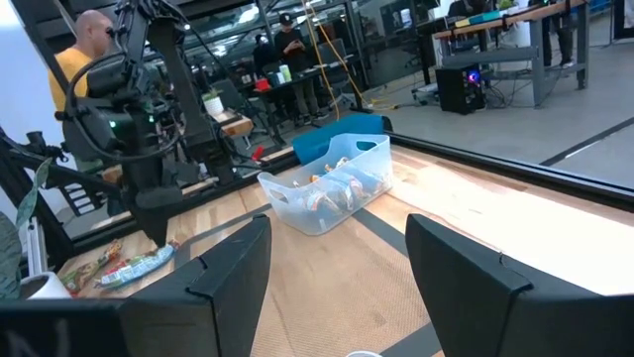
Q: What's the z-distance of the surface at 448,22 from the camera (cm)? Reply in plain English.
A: The z-distance from the camera to the surface at 448,22 is 359.4 centimeters.
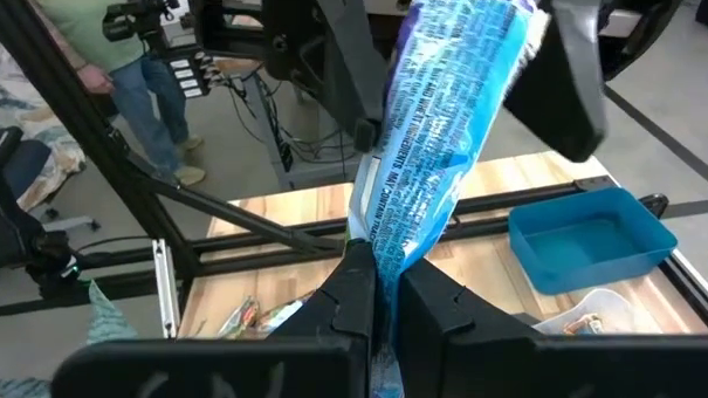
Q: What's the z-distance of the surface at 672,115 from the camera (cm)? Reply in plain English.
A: The z-distance from the camera to the surface at 672,115 is 203.8 centimeters.
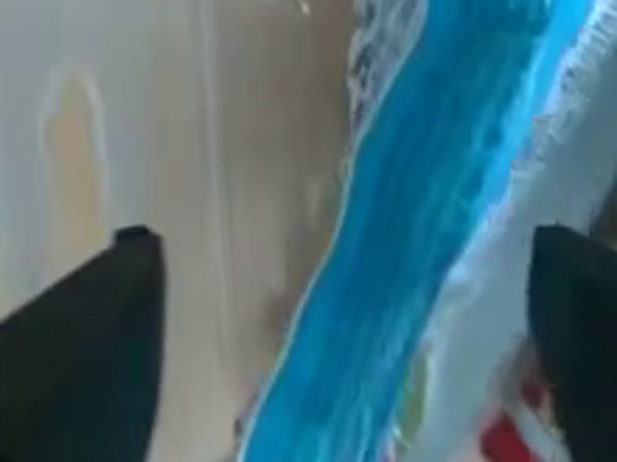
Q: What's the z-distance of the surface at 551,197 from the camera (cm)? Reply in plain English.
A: The z-distance from the camera to the surface at 551,197 is 14.8 centimeters.
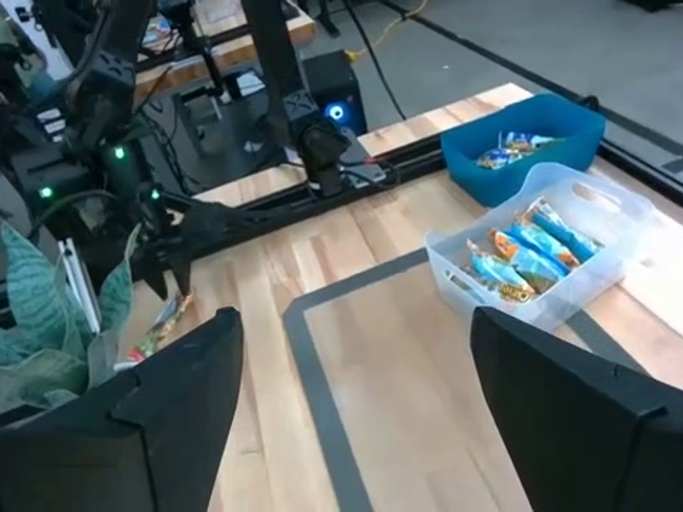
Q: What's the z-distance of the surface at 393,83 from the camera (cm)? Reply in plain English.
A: The z-distance from the camera to the surface at 393,83 is 297.2 centimeters.
